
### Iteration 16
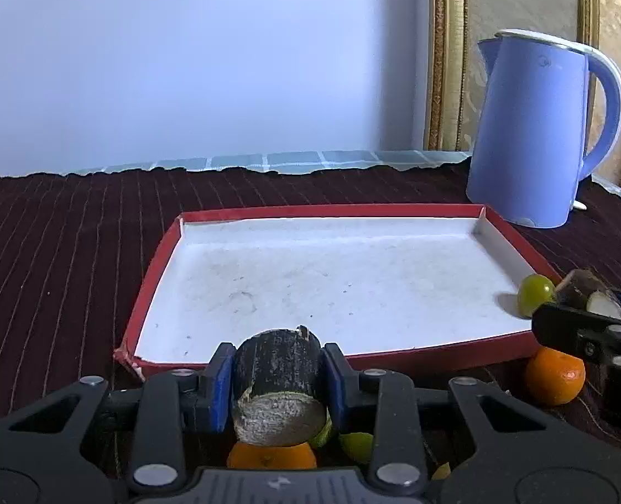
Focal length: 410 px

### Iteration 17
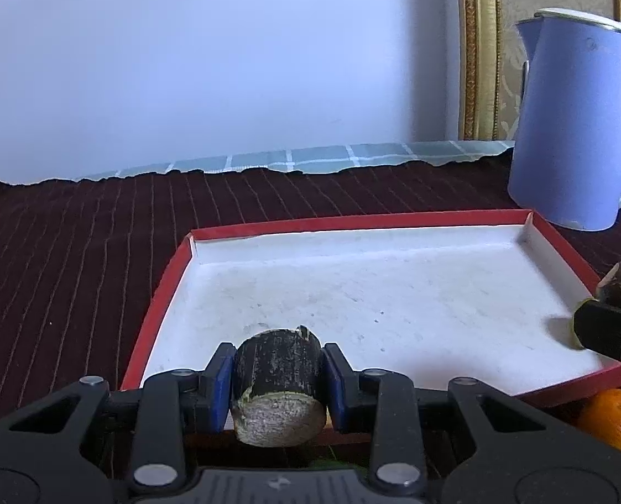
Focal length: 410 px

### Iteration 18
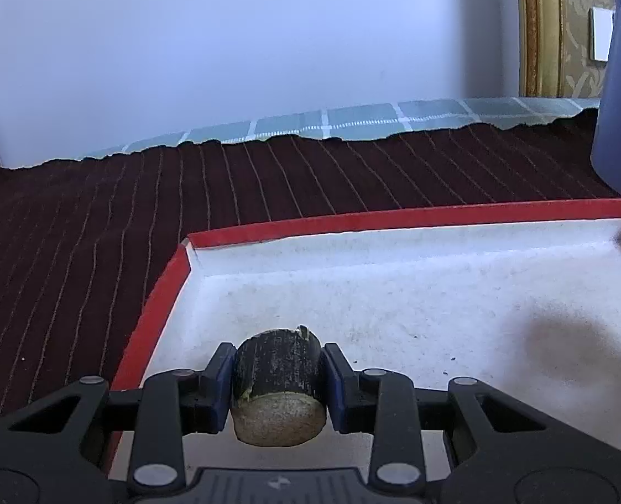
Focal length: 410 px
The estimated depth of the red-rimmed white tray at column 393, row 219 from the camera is 240 mm.
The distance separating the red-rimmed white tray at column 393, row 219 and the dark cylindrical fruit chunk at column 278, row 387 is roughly 149 mm.
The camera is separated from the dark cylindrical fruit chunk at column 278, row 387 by 117 mm.
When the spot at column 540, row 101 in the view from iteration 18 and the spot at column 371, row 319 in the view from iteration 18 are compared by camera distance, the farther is the spot at column 540, row 101 in the view from iteration 18.
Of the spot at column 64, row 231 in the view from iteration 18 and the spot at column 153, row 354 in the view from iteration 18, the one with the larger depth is the spot at column 64, row 231 in the view from iteration 18.
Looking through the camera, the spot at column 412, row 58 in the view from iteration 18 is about 667 mm away.
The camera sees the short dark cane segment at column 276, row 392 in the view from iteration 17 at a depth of 115 mm.
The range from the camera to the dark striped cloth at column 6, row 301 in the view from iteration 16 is 300 mm.
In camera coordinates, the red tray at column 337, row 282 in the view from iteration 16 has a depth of 344 mm.
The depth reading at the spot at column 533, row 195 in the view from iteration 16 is 445 mm.
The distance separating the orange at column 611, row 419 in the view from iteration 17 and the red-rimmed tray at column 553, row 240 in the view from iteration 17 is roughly 185 mm.
